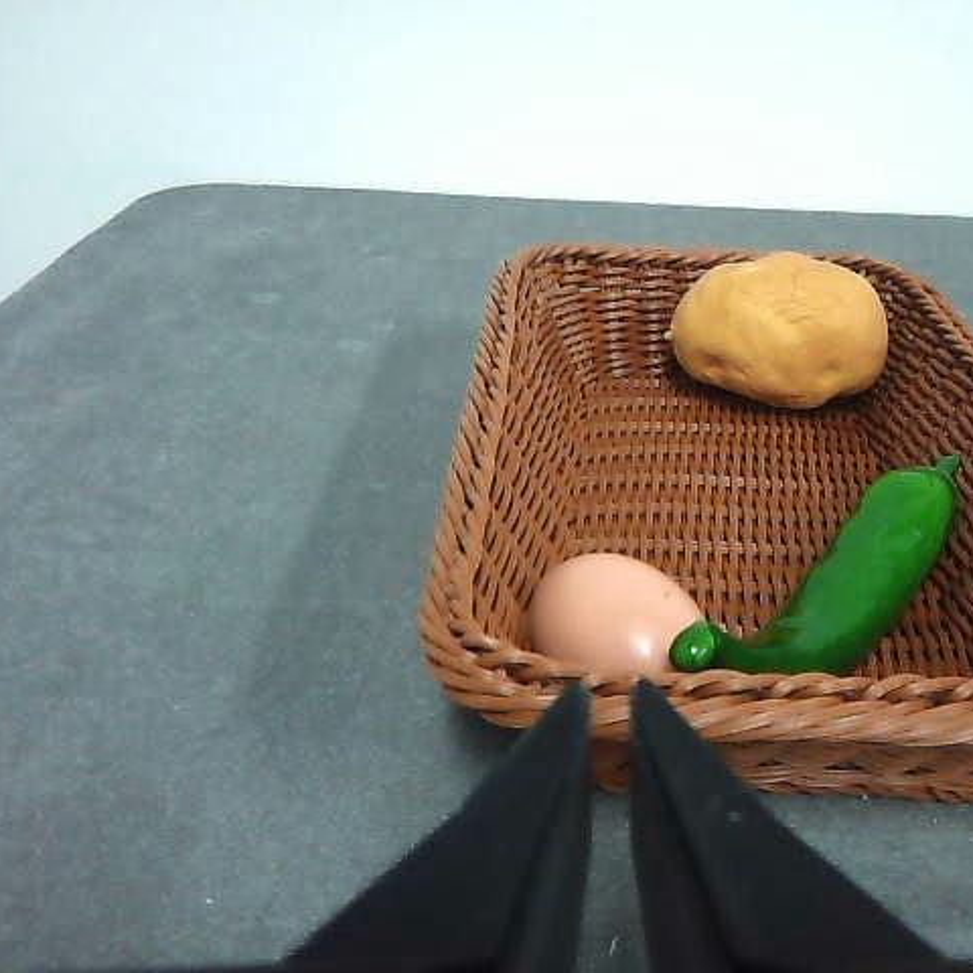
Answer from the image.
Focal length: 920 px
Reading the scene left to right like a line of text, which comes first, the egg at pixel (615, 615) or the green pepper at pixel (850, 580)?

the egg

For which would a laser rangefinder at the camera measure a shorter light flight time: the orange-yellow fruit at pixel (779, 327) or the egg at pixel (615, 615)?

the egg

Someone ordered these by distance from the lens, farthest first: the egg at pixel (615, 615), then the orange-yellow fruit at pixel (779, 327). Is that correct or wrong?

wrong

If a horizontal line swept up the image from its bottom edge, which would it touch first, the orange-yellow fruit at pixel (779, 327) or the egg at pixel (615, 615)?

the egg

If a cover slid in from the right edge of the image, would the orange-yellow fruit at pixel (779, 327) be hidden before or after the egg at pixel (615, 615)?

before

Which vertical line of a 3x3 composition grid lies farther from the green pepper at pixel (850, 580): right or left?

left

